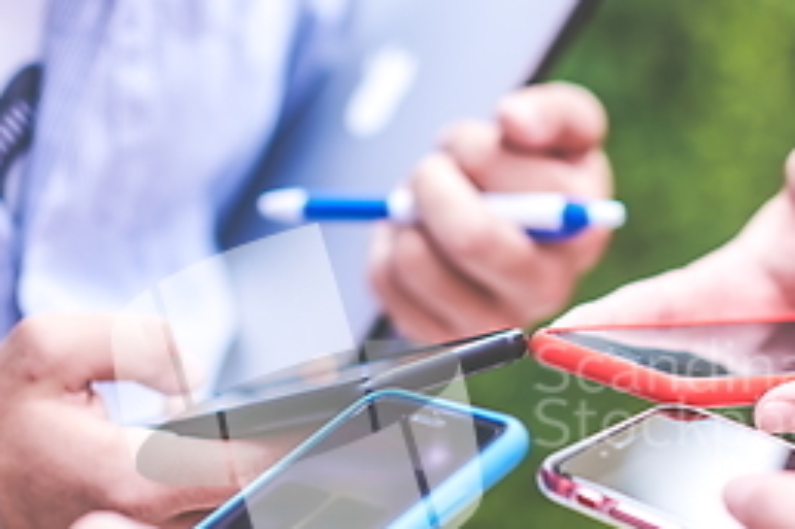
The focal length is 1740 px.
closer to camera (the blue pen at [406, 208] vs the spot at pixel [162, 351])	The spot at pixel [162, 351].
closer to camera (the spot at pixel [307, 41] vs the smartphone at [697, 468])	The smartphone at [697, 468].
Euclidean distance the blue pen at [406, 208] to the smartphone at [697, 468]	180 mm.
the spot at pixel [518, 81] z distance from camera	620 mm.
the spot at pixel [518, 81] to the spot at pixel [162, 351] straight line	197 mm.
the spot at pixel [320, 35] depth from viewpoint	655 mm.
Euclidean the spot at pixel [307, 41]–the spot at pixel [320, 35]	6 mm.
